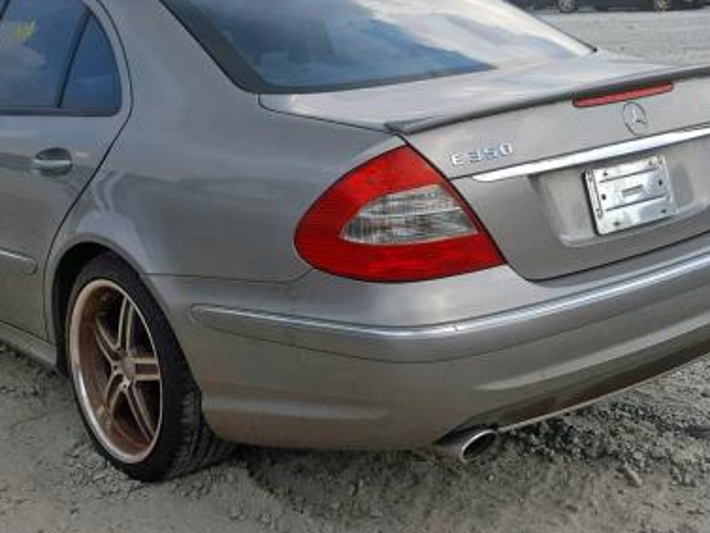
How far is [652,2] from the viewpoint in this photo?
27628mm

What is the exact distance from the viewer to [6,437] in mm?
3900

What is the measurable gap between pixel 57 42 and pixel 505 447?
1872 millimetres

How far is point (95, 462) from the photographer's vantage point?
12.1 feet

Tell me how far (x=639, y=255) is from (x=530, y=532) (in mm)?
749

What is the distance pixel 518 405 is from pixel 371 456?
82cm

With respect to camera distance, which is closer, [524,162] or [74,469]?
[524,162]

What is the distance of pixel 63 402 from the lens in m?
4.20

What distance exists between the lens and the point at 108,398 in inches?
145

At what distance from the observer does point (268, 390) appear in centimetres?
304

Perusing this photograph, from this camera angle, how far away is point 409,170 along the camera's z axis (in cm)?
283

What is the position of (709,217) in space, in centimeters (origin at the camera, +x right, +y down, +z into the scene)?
(94, -13, 333)

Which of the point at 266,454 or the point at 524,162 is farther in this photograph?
the point at 266,454

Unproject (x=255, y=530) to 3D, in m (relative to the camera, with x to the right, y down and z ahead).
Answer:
(-0.26, 0.69, 3.26)

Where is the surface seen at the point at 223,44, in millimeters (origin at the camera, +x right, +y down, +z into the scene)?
(-368, -621, 3407)

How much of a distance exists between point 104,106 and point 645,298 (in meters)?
1.60

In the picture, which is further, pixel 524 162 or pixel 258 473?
pixel 258 473

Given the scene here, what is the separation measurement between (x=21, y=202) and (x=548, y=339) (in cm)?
174

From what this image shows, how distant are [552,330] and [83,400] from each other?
1523 millimetres

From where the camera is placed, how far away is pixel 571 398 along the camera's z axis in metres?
3.04

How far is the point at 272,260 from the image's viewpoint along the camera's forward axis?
2937 mm
